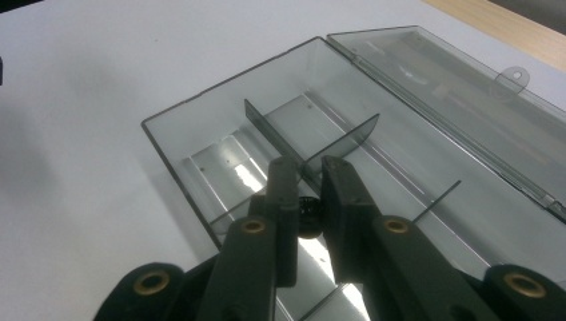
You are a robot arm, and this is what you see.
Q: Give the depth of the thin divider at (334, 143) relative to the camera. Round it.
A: About 17 centimeters
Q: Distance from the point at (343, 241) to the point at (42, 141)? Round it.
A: About 23 centimeters
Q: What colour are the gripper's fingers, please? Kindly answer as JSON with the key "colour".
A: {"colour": "black"}
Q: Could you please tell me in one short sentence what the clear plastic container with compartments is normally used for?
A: It is normally used for storing and sorting small items.
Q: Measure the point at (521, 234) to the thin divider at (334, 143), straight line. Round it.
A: About 12 centimeters
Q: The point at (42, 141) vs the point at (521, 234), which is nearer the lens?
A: The point at (521, 234)
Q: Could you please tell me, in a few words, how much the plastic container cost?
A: I can't tell from the photo.
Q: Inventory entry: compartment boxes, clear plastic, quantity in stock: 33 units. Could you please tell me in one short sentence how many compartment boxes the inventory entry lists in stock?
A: The inventory entry lists 33 units in stock.
